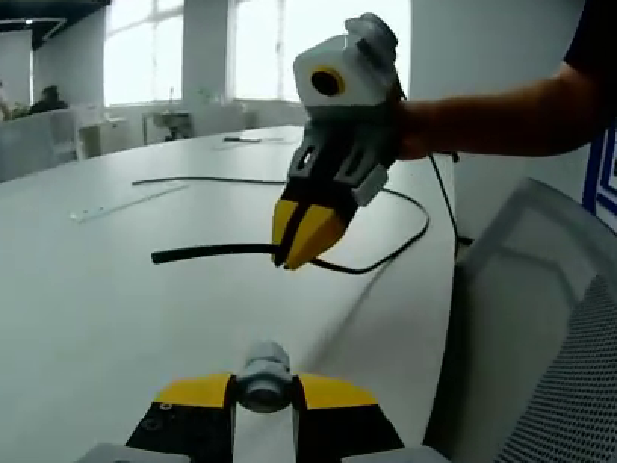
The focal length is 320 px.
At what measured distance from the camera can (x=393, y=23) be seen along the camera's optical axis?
7.056 ft

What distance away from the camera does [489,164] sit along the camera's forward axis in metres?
2.18

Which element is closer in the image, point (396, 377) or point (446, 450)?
point (446, 450)

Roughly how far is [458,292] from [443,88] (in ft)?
7.43

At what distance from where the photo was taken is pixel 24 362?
0.595ft

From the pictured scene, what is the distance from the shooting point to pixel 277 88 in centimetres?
279.9

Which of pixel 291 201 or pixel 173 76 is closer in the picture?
pixel 291 201

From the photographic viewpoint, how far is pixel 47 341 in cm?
21.3

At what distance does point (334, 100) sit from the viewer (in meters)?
0.23

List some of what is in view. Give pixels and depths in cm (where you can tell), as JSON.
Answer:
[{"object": "mesh office chair", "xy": [575, 366]}, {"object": "gland", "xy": [265, 379], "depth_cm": 11.0}]

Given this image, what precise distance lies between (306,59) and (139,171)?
2.458 feet

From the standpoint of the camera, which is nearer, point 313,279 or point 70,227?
point 313,279

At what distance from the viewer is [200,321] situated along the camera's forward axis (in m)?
0.29

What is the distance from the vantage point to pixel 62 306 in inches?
10.29

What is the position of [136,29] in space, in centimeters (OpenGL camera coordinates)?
(-222.2, 278.5, -325.0)

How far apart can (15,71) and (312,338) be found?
663.7cm

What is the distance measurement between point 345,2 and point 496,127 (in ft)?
8.91

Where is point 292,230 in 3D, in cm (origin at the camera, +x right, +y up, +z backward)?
(-1.1, 0.1, -23.0)
